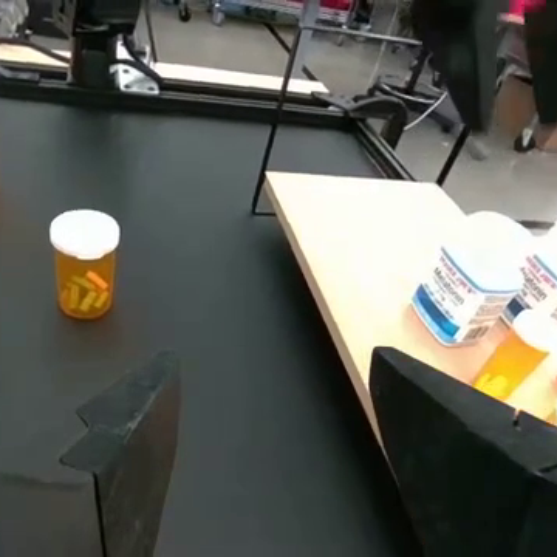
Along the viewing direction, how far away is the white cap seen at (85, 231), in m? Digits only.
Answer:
0.333
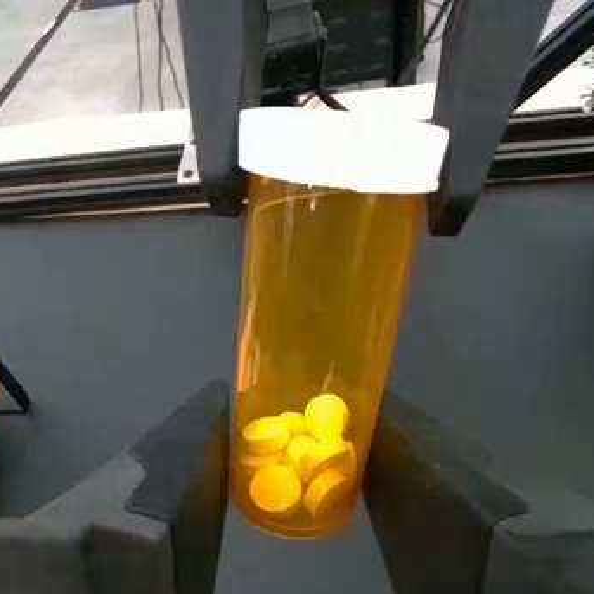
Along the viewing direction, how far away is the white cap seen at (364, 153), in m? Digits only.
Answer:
0.070
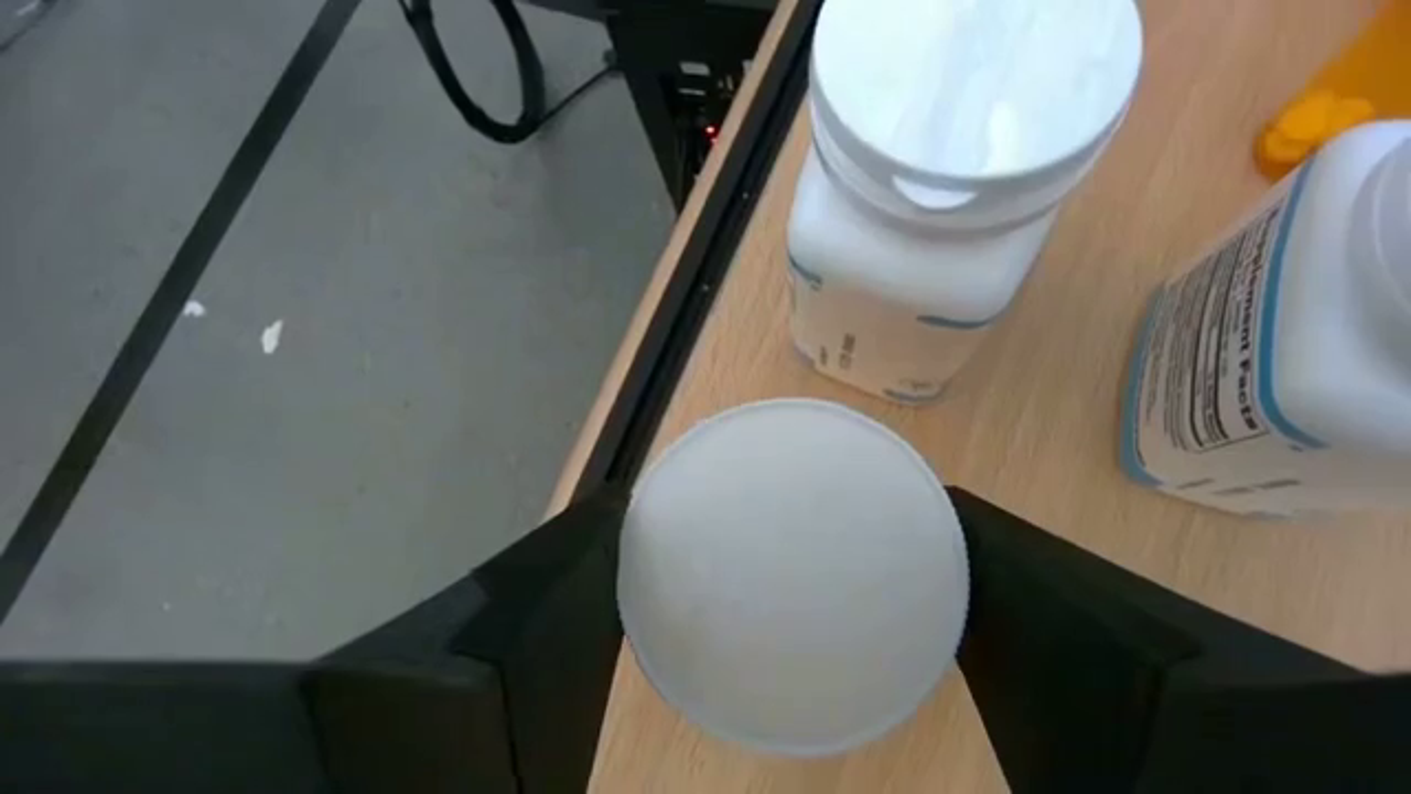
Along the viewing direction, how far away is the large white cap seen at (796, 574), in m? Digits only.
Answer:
0.089
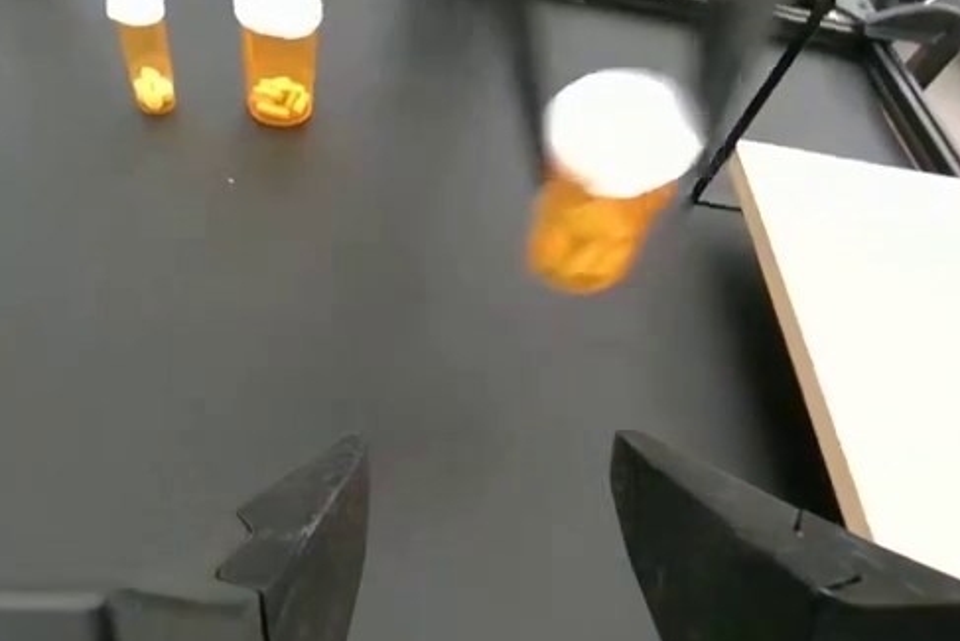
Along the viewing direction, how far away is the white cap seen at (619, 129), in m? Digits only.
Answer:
0.193
